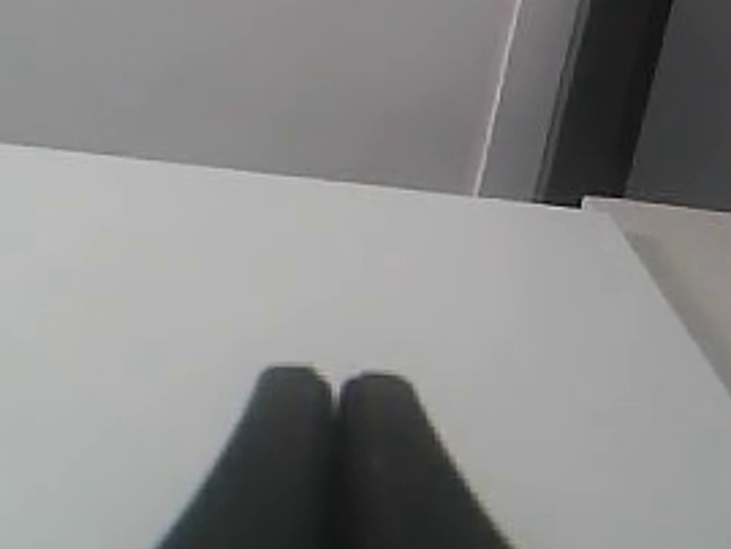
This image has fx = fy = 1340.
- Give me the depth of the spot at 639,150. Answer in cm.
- Roughly 119 cm.
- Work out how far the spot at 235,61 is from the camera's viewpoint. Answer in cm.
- About 116 cm from the camera.
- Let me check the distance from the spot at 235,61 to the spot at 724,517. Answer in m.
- The distance is about 0.72 m.
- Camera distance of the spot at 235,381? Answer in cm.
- I'd say 58 cm.
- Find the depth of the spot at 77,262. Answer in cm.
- The spot at 77,262 sits about 67 cm away.
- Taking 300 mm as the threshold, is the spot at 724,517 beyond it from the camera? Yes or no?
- yes
